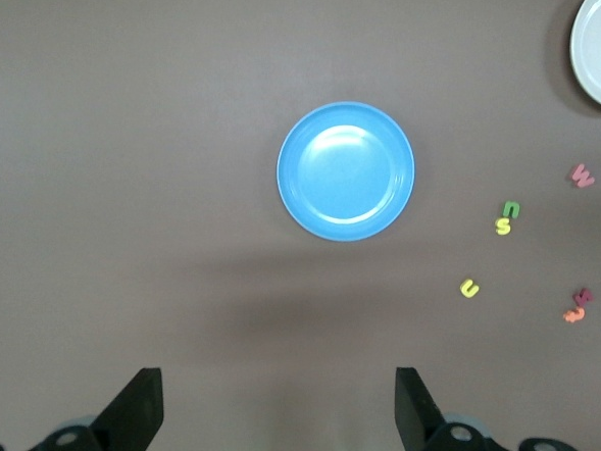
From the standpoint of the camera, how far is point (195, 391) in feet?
2.137

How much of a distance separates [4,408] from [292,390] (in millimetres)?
480

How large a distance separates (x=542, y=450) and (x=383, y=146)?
0.516 meters

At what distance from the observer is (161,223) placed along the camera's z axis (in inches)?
23.80

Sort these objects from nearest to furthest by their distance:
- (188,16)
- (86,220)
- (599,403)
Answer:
(188,16) < (86,220) < (599,403)

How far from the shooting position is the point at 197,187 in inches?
23.43

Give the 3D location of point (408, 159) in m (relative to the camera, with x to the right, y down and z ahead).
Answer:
(0.155, -0.094, 0.564)

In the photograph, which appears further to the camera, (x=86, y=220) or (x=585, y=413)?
(x=585, y=413)

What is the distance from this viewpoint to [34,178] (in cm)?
59.3

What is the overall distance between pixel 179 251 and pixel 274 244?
14.9 cm

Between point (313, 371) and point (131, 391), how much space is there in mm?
553

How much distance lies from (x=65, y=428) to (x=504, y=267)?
0.637m

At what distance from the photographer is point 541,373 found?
645mm

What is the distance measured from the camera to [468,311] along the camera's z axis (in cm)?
62.7

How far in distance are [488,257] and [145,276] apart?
0.536 metres

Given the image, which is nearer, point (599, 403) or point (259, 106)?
point (259, 106)

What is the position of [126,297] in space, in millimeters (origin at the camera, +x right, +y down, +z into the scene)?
(-275, 114, 624)

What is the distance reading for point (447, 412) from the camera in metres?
0.656

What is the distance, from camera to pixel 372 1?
550 mm

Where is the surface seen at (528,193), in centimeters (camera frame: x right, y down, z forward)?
(34.7, -4.9, 59.5)

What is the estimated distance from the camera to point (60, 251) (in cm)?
61.2

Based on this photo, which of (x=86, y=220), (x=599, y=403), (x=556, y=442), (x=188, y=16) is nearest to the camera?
(x=556, y=442)

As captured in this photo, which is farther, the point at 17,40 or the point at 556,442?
the point at 17,40
